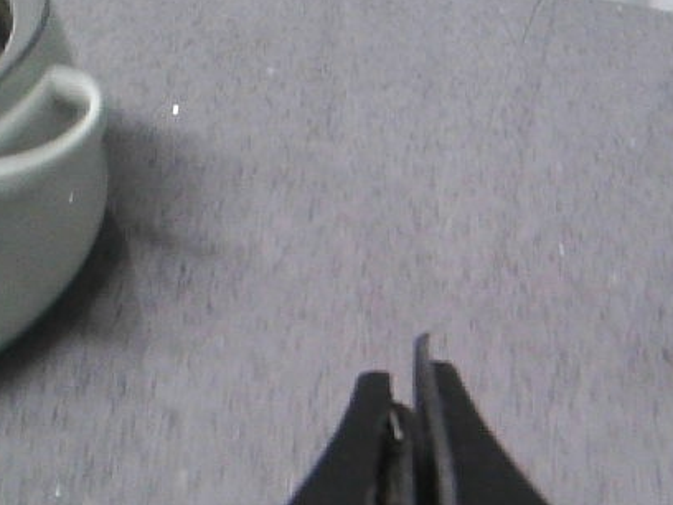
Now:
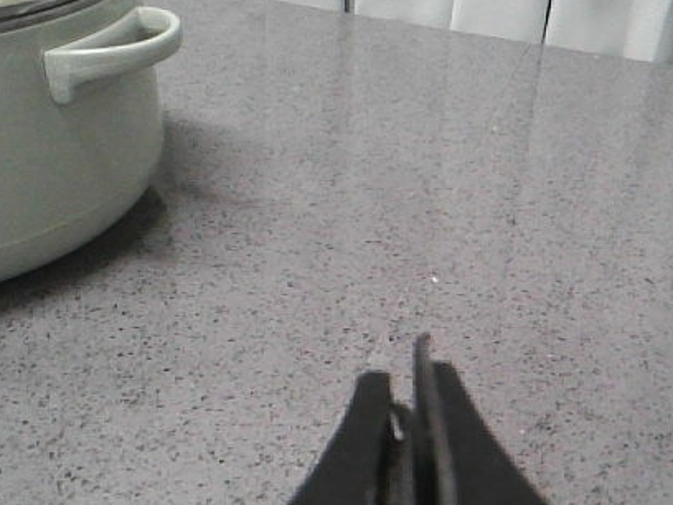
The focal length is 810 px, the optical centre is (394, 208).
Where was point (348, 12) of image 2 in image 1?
out of view
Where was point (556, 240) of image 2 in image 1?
[563, 298]
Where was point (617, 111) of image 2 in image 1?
[640, 93]
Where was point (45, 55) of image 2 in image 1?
out of view
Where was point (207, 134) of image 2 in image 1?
[167, 145]
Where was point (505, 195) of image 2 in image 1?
[507, 230]
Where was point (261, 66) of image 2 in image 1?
[233, 36]
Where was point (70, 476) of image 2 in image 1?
out of view
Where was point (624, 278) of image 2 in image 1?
[638, 356]
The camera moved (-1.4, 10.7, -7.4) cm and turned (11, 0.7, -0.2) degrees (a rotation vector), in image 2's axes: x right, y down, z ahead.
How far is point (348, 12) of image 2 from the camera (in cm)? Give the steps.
Match in image 1: out of view, so can't triangulate
Estimated depth ≈ 81.8 cm
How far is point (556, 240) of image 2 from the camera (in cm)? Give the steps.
Match in image 1: (563, 298)
Lens distortion: small
Corrected for the turn = (563, 298) rotated by (-11, -0.7, 0.2) degrees = (559, 461)
Shift in y = 461 − 240 = 221 px
Pixels from centre = 461 − 208 = 253 px
Depth = (focal length × move down − pixels from centre × move ahead) ÷ shift = (810 × 10.7 − 253 × (-7.4)) ÷ 221 = (8667 − (-1872.2)) ÷ 221 = 10539.2 ÷ 221 = 47.7 cm
